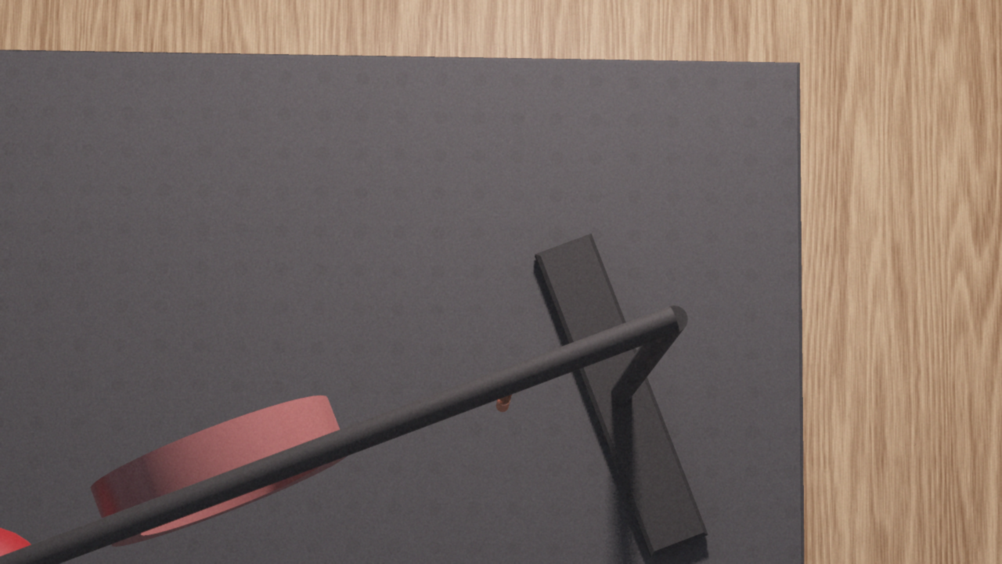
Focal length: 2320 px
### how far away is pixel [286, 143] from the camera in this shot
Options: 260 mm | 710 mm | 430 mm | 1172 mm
1172 mm

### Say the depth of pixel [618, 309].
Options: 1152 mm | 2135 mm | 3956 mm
1152 mm

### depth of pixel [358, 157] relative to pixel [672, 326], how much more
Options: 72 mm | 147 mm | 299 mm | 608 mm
299 mm

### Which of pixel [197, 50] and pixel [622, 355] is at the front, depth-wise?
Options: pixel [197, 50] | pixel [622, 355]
pixel [622, 355]

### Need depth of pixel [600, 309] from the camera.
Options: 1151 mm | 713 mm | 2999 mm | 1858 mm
1151 mm

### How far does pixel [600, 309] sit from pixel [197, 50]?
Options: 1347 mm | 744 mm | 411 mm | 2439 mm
744 mm

